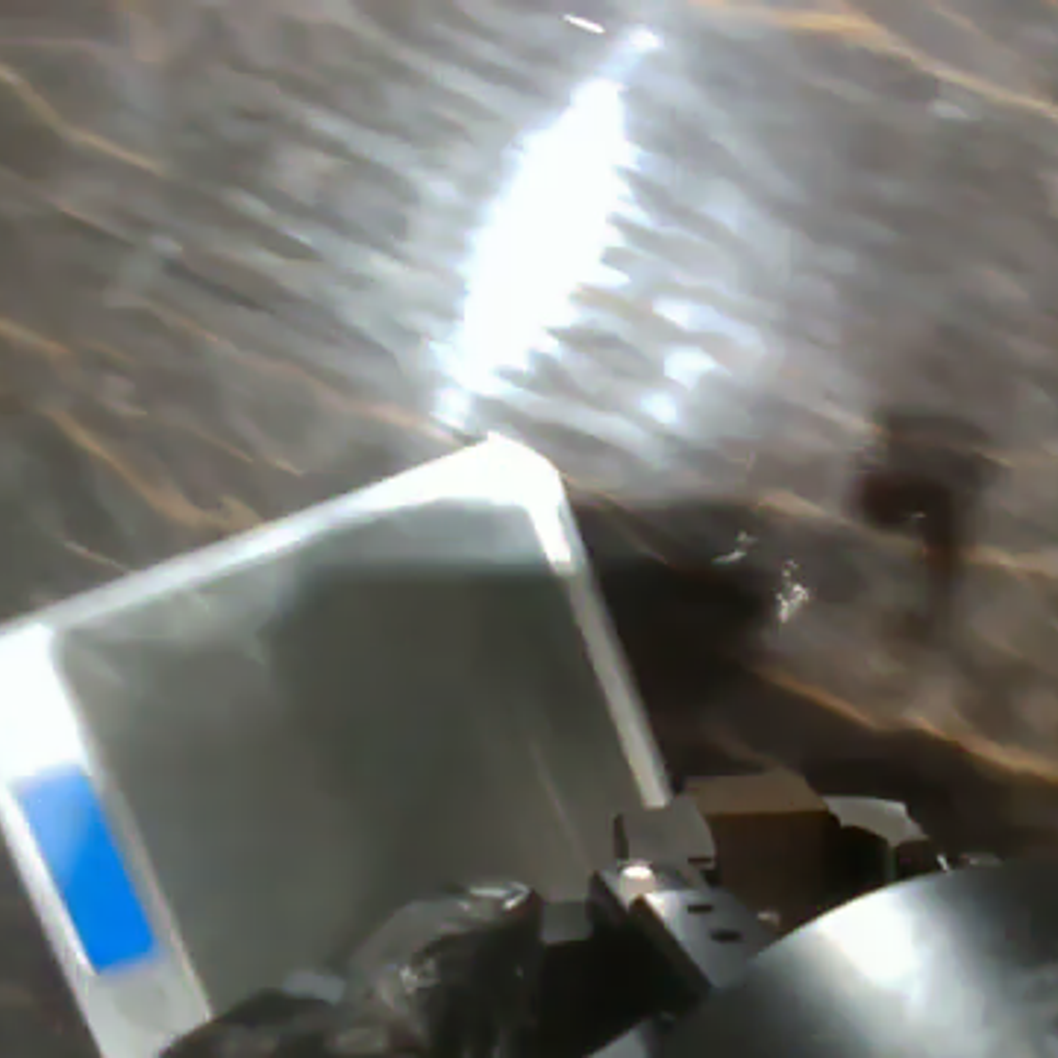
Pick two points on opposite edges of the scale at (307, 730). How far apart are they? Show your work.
Real size ~ 13.1 cm
Opposite edges: (16, 862), (613, 637)
Size in pixels = sqrt((613 - 16)**2 + (862 - 637)**2) = 638 px
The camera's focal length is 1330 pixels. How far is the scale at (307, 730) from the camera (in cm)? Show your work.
Distance from the camera = focal length * real size / size in pixels = 1330 * 13.1 / 638 = 27.3 cm
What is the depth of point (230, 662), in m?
0.268
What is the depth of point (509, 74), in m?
0.264
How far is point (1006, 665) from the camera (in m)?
0.284
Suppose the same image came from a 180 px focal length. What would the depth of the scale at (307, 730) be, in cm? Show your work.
Distance from the camera = focal length * real size / size in pixels = 180 * 13.1 / 638 = 3.7 cm
